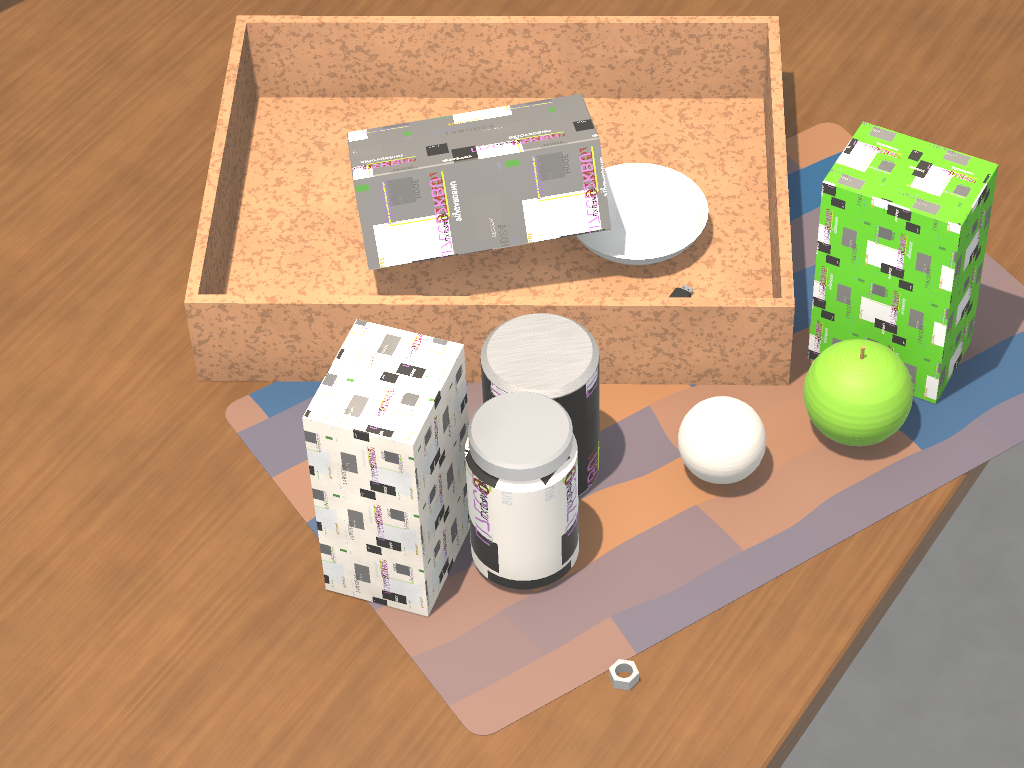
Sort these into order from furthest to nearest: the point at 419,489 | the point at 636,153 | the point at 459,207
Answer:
the point at 636,153
the point at 459,207
the point at 419,489

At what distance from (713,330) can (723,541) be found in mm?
146

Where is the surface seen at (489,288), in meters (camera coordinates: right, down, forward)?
(-0.016, -0.067, 1.717)

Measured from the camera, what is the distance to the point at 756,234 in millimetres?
1746

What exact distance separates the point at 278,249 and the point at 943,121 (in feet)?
1.654

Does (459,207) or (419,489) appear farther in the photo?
(459,207)

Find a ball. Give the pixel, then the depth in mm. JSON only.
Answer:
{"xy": [722, 440], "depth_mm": 1552}

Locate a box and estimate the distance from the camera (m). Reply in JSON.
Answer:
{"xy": [390, 465], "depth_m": 1.428}

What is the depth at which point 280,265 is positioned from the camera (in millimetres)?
1739

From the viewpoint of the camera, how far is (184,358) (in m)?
1.685

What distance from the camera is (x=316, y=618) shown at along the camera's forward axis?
5.013 feet

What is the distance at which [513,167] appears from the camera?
5.392ft

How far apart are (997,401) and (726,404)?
0.200 m

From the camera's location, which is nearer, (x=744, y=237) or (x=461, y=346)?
(x=461, y=346)

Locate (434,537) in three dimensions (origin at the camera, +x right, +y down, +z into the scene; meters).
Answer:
(-0.047, 0.094, 1.496)

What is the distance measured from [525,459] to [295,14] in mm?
617

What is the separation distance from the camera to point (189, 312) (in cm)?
162.1

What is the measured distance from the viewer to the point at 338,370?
1448mm

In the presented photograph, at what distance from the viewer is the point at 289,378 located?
5.459 feet
